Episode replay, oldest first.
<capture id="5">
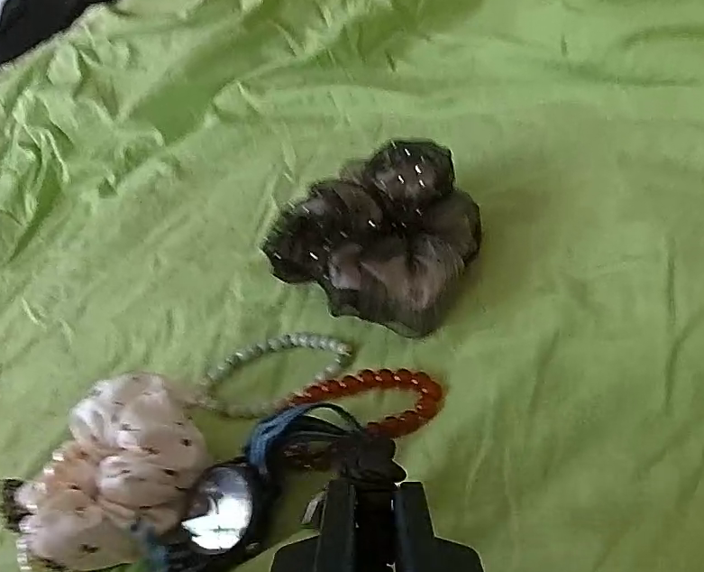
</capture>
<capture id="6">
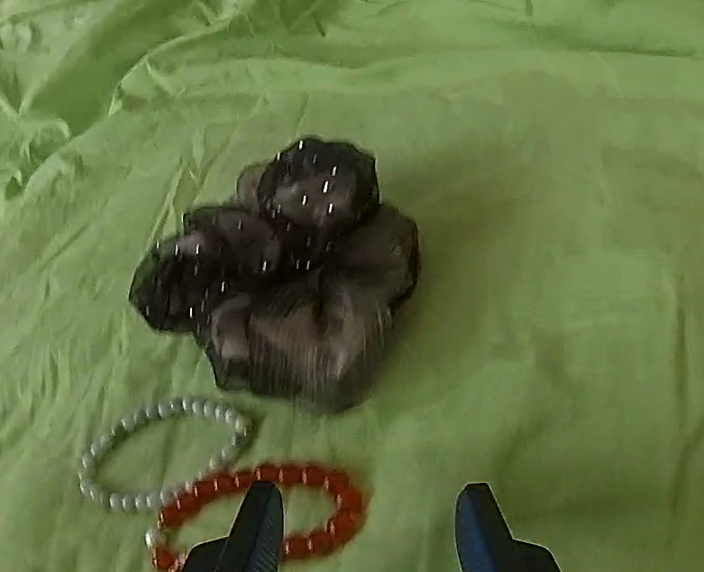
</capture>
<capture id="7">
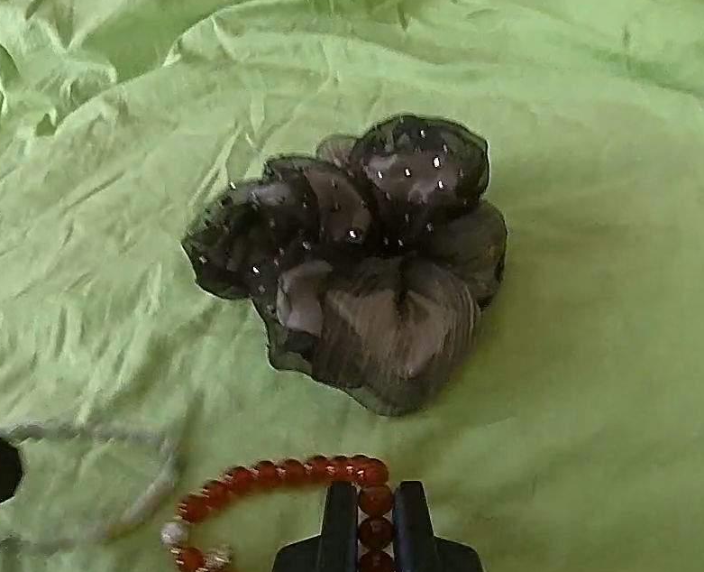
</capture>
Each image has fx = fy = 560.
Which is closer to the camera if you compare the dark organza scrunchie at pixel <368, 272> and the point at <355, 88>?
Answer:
Checking the dark organza scrunchie at pixel <368, 272> against the point at <355, 88>, the one with less depth is the dark organza scrunchie at pixel <368, 272>.
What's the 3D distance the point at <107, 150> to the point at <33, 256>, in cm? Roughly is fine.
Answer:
distance from the point at <107, 150> to the point at <33, 256> is roughly 10 cm
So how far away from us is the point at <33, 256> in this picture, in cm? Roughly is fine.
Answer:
From the viewpoint of this photo, the point at <33, 256> is 26 cm away.
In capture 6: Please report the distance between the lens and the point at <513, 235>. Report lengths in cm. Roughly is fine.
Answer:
The camera is separated from the point at <513, 235> by 19 cm.
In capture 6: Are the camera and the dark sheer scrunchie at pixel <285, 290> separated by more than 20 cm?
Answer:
No.
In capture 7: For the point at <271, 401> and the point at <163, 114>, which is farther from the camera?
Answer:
Between the point at <271, 401> and the point at <163, 114>, the one lying at greater depth is the point at <163, 114>.
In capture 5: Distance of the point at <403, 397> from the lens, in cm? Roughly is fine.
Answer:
The camera depth at the point at <403, 397> is 21 cm.
